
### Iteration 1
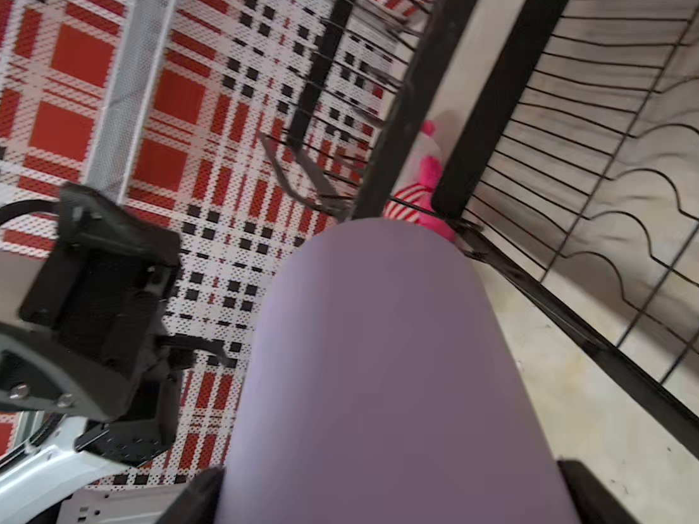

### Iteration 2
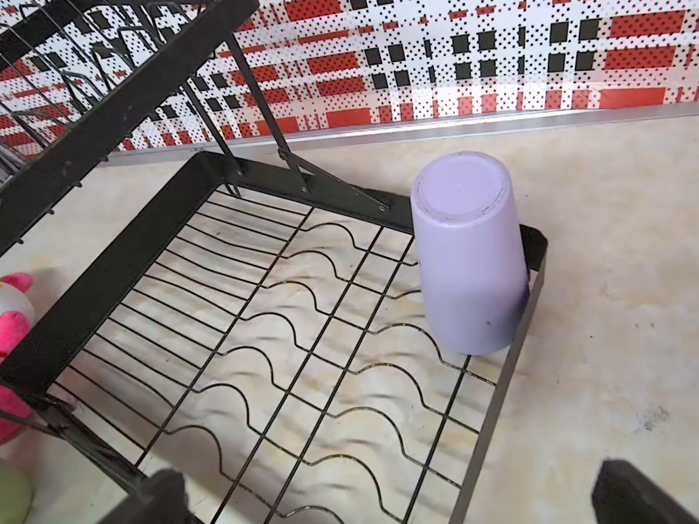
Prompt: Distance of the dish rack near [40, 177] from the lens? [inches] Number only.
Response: 8.3

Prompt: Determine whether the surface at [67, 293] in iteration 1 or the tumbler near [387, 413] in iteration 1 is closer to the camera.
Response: tumbler near [387, 413] in iteration 1

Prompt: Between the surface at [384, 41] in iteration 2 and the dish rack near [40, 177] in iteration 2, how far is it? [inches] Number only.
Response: 16.5

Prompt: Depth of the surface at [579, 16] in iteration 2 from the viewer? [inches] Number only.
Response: 17.2

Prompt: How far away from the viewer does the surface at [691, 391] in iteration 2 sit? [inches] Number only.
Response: 11.4

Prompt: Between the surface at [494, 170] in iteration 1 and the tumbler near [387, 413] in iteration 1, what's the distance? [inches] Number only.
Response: 17.7

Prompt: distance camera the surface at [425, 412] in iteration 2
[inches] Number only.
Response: 12.9

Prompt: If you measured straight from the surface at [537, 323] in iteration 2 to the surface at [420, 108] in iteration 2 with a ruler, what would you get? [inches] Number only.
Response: 13.4

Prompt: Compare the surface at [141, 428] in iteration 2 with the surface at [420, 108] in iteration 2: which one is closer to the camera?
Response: surface at [141, 428] in iteration 2

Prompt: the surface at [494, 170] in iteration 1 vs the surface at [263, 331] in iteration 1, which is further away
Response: surface at [494, 170] in iteration 1

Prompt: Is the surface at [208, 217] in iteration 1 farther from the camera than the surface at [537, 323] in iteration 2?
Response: Yes.

